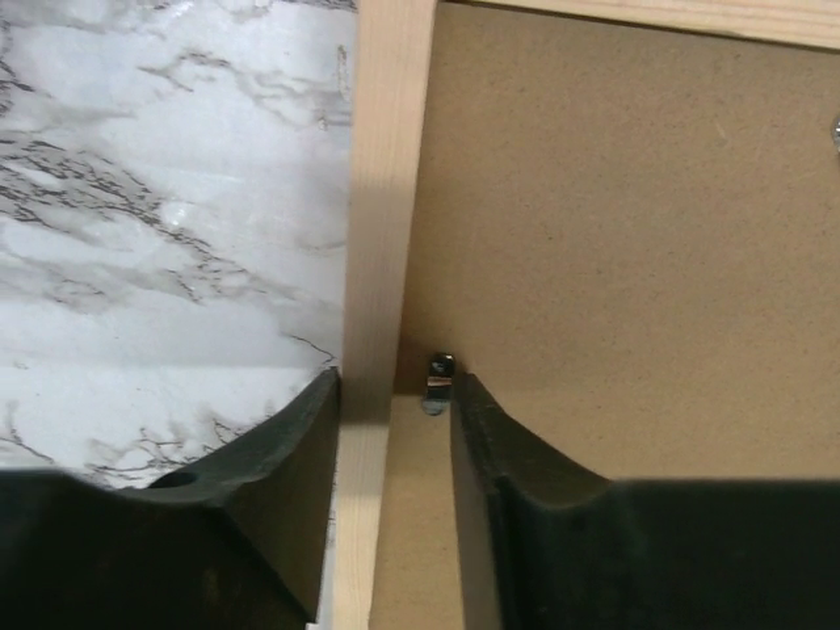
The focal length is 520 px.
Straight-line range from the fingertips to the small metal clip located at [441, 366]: 1.6 cm.
